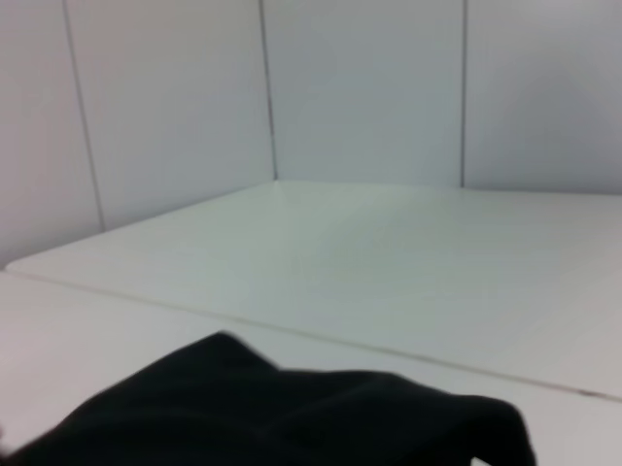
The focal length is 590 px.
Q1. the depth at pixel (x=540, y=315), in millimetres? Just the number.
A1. 485

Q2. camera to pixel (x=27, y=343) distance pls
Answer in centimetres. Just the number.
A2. 52.0

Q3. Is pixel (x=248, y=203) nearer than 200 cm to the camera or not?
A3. yes

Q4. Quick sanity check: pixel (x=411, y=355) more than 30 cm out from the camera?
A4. yes

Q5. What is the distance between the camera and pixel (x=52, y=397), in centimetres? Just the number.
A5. 42.0

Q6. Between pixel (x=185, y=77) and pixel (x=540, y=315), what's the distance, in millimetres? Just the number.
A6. 747

